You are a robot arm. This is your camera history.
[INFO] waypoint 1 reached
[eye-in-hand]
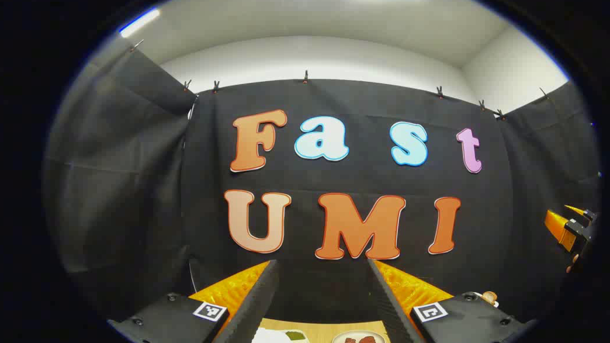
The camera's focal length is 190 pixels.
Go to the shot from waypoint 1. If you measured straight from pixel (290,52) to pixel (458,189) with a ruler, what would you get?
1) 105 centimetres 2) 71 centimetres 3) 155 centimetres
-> 3
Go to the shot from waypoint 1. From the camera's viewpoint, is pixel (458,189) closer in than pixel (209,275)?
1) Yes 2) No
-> 1
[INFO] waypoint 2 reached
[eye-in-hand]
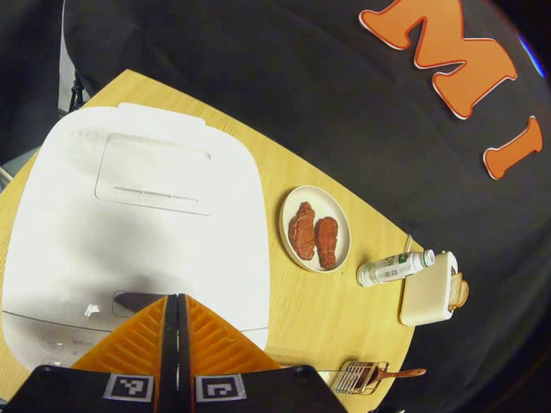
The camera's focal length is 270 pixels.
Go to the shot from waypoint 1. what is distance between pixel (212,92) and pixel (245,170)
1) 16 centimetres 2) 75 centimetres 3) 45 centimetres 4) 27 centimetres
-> 2
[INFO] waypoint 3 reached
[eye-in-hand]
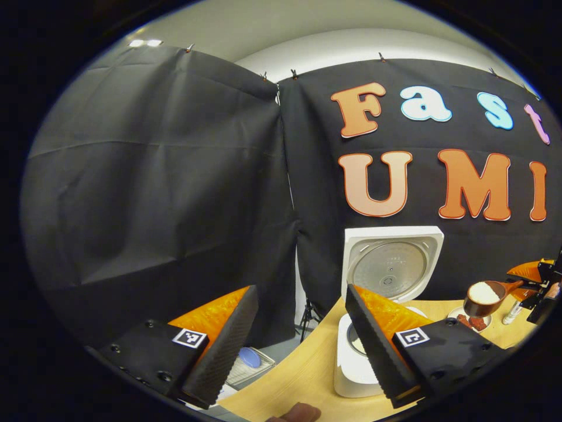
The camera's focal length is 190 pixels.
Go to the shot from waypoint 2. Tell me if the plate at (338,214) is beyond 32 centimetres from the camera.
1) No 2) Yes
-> 2
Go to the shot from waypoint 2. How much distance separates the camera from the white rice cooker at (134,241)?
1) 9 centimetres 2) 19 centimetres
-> 2
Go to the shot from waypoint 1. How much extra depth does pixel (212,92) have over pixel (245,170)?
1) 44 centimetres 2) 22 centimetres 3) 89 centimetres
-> 2
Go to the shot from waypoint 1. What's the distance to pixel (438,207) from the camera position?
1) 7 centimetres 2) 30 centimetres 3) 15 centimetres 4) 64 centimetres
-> 4
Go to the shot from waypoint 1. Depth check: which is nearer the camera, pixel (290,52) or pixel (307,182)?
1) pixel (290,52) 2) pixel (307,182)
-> 2
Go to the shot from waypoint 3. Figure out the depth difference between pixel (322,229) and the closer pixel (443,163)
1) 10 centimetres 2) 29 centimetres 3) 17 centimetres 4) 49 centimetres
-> 4
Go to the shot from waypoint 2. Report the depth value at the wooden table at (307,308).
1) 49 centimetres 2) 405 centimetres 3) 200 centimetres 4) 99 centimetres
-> 1
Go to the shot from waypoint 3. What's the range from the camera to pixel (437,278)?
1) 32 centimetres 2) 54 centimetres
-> 2
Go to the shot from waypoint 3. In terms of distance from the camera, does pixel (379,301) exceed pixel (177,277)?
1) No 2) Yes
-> 1
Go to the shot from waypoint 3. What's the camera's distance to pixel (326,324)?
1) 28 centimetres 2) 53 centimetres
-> 2
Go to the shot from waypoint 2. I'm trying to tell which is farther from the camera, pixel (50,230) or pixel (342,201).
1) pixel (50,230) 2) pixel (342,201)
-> 2
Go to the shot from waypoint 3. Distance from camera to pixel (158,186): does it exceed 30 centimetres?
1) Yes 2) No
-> 1
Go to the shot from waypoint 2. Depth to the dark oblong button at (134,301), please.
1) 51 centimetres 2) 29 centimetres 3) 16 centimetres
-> 3
